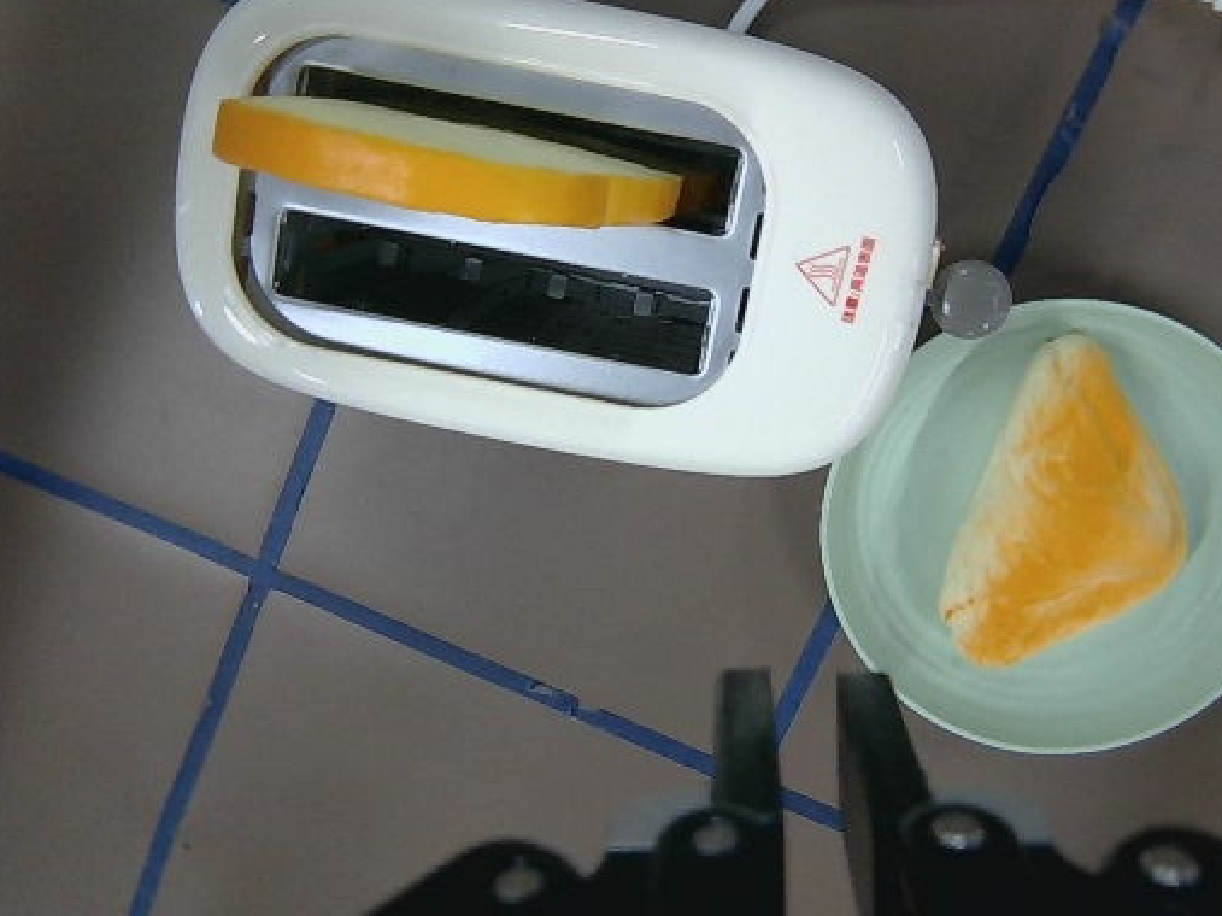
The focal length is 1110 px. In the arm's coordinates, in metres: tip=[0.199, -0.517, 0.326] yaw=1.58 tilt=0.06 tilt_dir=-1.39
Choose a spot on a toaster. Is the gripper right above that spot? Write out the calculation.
Toaster: pixel (729, 336)
Spot straight below the gripper: (798, 476)
Offset right in the image ≈ -0.020 m
Offset up in the image ≈ 0.042 m
Image right, in the arm's axes = (cos(yaw), sin(yaw)) = (cos(1.58), sin(1.58)) = (-0.009, 1.000)
Image up, in the arm's axes = (-sin(yaw), cos(yaw)) = (-1.000, -0.009)
Move = offset right × image right + offset up × image up = -0.020 × (-0.009, 1.000) + 0.042 × (-1.000, -0.009) = (-0.042, -0.020) m
Target = tip + move = (0.199, -0.517) + (-0.042, -0.020) = (0.157, -0.537) m
Length of the move = √((-0.042)² + (-0.020)²) = 0.047 m
Lined up (within 0.02 m)? 0.047 ≥ 0.02, so no
